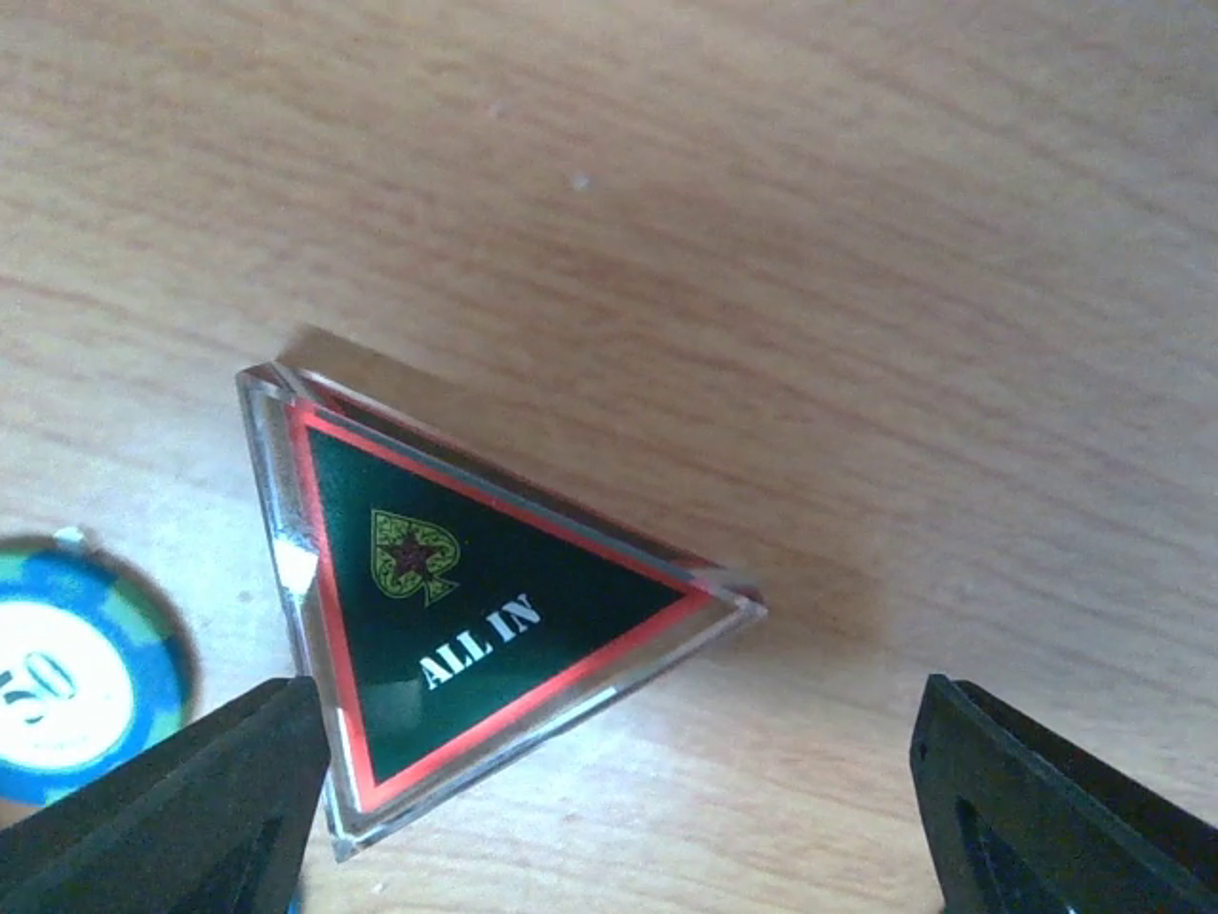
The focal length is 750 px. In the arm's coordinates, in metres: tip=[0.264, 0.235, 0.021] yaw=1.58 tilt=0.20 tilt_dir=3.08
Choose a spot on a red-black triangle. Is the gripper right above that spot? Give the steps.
Red-black triangle: at (476, 591)
Where the gripper would land: (617, 688)
Offset right in the image ≈ -0.019 m
Offset up in the image ≈ 0.014 m
Image right, in the arm's axes = (cos(yaw), sin(yaw)) = (cos(1.58), sin(1.58)) = (-0.009, 1.000)
Image up, in the arm's axes = (-sin(yaw), cos(yaw)) = (-1.000, -0.009)
Move = offset right · image right + offset up · image up = -0.019 · (-0.009, 1.000) + 0.014 · (-1.000, -0.009) = (-0.014, -0.019) m
Target = tip + move = (0.264, 0.235) + (-0.014, -0.019) = (0.250, 0.216) m
Length of the move = √((-0.014)² + (-0.019)²) = 0.024 m
Lined up (within 0.02 m)? 0.024 ≥ 0.02, so no
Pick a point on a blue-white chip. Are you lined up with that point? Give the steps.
Blue-white chip: at (67, 667)
Where the gripper would land: (617, 688)
Offset right in the image ≈ -0.077 m
Offset up in the image ≈ 0.002 m
Image right, in the arm's axes = (cos(yaw), sin(yaw)) = (cos(1.58), sin(1.58)) = (-0.009, 1.000)
Image up, in the arm's axes = (-sin(yaw), cos(yaw)) = (-1.000, -0.009)
Move = offset right · image right + offset up · image up = -0.077 · (-0.009, 1.000) + 0.002 · (-1.000, -0.009) = (-0.001, -0.077) m
Target = tip + move = (0.264, 0.235) + (-0.001, -0.077) = (0.263, 0.158) m
Length of the move = √((-0.001)² + (-0.077)²) = 0.077 m
Lined up (within 0.02 m)? 0.077 ≥ 0.02, so no
